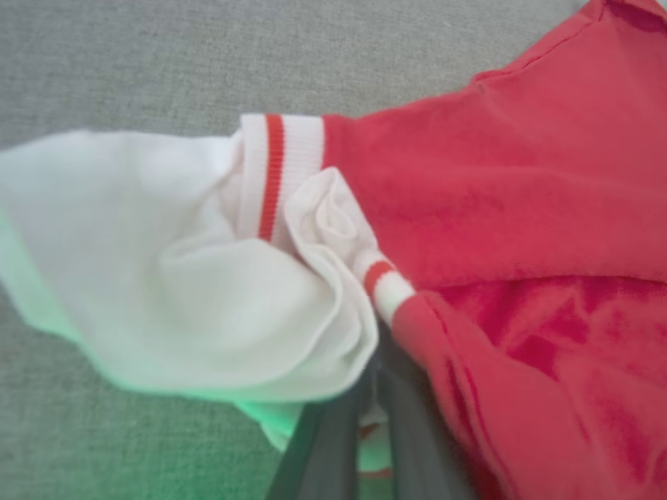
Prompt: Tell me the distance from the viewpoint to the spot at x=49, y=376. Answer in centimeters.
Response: 8.9 centimeters

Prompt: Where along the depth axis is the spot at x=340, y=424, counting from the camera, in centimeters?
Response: 6.4 centimeters

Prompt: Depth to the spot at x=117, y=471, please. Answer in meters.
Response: 0.083 meters

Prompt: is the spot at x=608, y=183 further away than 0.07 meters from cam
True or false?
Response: True

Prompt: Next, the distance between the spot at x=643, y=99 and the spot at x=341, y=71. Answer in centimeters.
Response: 16.2 centimeters

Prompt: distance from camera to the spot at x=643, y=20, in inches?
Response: 7.9 inches

